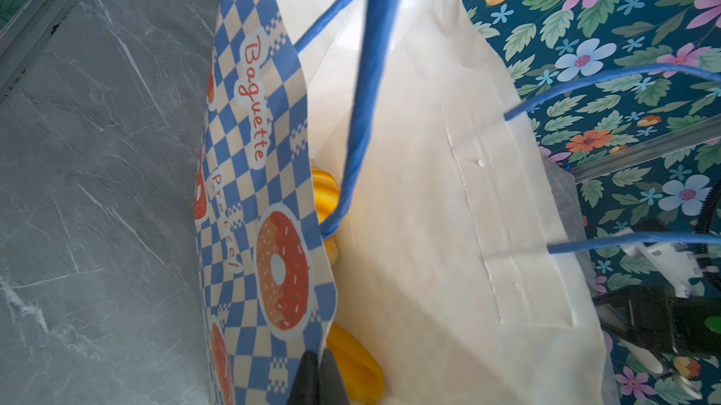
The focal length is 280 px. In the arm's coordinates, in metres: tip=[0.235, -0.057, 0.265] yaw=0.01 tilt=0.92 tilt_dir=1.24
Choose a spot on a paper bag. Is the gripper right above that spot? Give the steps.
Paper bag: at (468, 312)
Spot straight below the gripper: (227, 337)
Gap right in the image ≈ 0.134 m
Gap up in the image ≈ 0.020 m
Image right, in the arm's axes = (cos(yaw), sin(yaw)) = (cos(0.01), sin(0.01)) = (1.000, 0.010)
Image up, in the arm's axes = (-sin(yaw), cos(yaw)) = (-0.010, 1.000)
Move = gap right × image right + gap up × image up = 0.134 × (1.000, 0.010) + 0.020 × (-0.010, 1.000) = (0.134, 0.021) m
Target = tip + move = (0.235, -0.057) + (0.134, 0.021) = (0.369, -0.036) m
Distance to move = √(0.134² + 0.021²) = 0.136 m
Lined up (within 0.02 m)? 0.136 ≥ 0.02, so no
